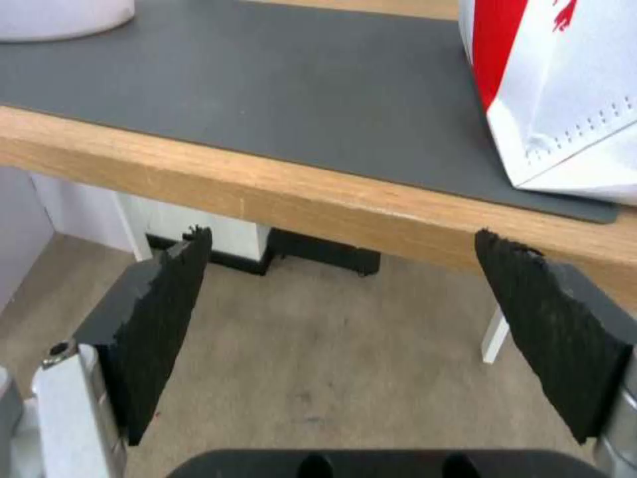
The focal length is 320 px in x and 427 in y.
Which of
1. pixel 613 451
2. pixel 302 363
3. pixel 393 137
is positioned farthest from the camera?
pixel 302 363

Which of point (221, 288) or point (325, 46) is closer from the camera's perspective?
point (325, 46)

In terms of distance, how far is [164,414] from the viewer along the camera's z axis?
36.93 inches

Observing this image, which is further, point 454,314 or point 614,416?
point 454,314

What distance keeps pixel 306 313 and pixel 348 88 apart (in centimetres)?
91.7

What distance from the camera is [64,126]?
0.252 m

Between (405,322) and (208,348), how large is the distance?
0.681 m

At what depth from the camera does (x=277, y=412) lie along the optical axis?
3.142 ft

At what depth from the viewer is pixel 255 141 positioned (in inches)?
9.40

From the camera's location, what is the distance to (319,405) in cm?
97.4

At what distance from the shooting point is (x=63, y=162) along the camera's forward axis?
237mm

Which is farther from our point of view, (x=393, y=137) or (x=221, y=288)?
(x=221, y=288)

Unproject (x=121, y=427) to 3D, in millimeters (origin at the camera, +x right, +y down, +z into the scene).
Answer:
(-47, 32, 76)

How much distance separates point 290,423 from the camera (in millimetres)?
940

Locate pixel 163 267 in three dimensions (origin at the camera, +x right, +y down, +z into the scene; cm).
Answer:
(-4.5, 0.5, 9.3)

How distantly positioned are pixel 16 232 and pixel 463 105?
1.678 m

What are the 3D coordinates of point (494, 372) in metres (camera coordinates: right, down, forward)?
(0.569, 0.314, 1.059)

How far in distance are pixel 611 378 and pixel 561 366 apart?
0.013 meters

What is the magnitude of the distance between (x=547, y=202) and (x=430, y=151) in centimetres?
7.5

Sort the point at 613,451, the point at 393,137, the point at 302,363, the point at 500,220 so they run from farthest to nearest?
the point at 302,363 → the point at 393,137 → the point at 500,220 → the point at 613,451

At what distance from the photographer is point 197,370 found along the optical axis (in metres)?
1.030

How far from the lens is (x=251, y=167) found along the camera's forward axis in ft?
0.708

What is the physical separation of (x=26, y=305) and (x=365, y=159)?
57.19 inches
